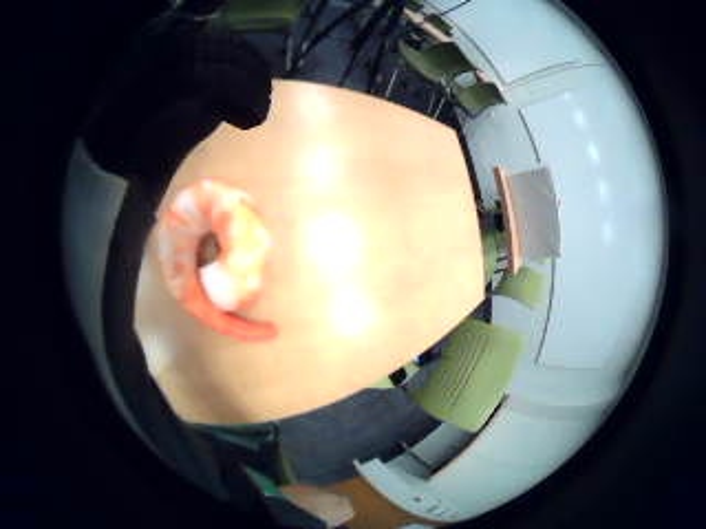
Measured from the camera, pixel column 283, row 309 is 5.9 in away.
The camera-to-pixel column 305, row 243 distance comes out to 6.3 in.
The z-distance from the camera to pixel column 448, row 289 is 10.9 in.
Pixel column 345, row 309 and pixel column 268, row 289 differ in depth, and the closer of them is pixel column 268, row 289.
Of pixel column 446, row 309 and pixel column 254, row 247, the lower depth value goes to pixel column 254, row 247.
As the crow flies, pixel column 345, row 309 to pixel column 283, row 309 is 2.7 in.
